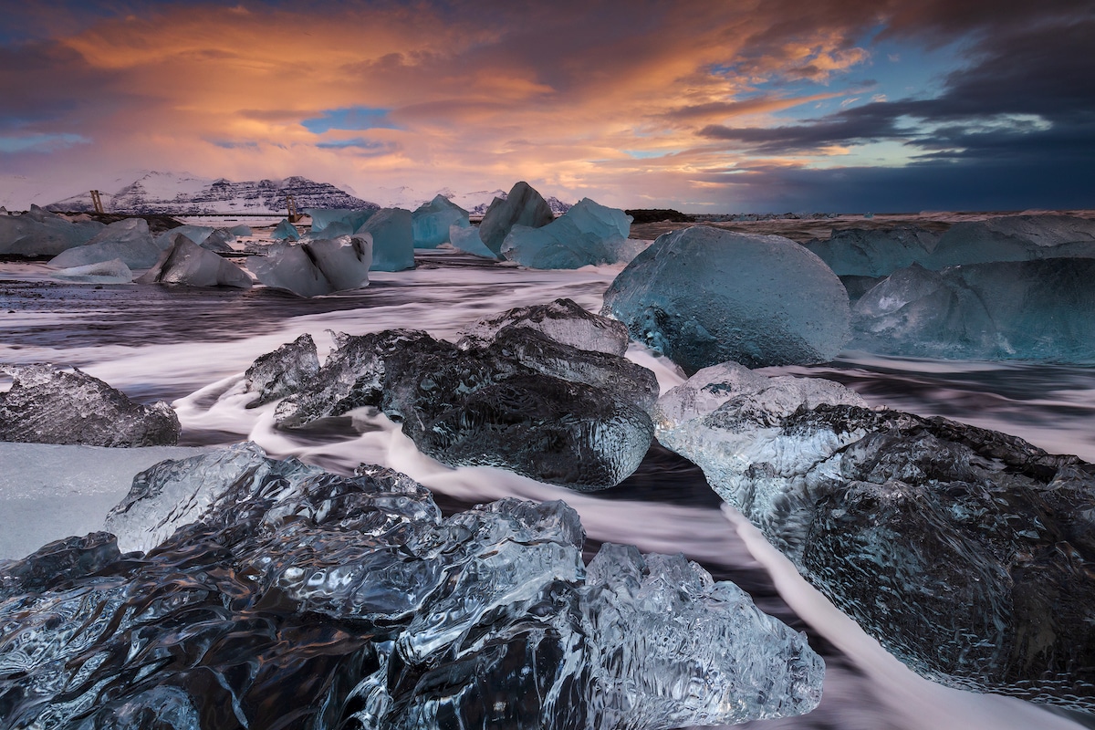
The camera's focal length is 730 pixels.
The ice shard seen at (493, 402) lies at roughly 6.4 ft from the camera.
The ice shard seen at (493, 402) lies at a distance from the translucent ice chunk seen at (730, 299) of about 5.1 ft.
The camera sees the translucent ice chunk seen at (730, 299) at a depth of 10.3 ft.
